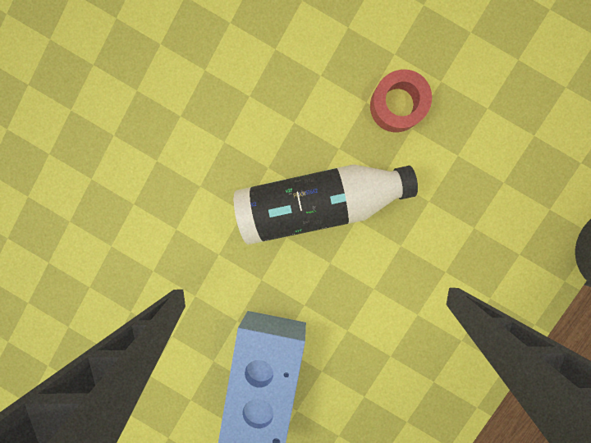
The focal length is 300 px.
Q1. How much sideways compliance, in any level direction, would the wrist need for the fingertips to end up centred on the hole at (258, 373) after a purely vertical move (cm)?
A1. 13.7

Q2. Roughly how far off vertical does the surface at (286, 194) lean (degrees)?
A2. 64

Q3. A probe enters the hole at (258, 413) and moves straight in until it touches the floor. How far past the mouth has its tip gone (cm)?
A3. 0.6

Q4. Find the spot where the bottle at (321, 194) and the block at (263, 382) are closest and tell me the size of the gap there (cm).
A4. 7.8

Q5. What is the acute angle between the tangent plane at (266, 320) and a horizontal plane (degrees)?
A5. 90

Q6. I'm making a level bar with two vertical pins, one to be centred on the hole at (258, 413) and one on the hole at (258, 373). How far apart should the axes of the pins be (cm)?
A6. 4.0

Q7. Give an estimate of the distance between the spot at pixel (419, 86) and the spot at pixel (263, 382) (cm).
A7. 32.2

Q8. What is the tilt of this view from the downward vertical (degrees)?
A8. 5

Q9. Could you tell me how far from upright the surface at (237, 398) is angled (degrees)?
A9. 90

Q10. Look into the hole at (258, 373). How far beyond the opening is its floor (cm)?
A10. 1.0

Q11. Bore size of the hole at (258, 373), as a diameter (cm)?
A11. 2.8

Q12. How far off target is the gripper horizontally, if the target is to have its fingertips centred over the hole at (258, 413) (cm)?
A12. 17.5

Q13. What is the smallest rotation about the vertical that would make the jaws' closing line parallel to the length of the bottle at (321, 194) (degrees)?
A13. 12

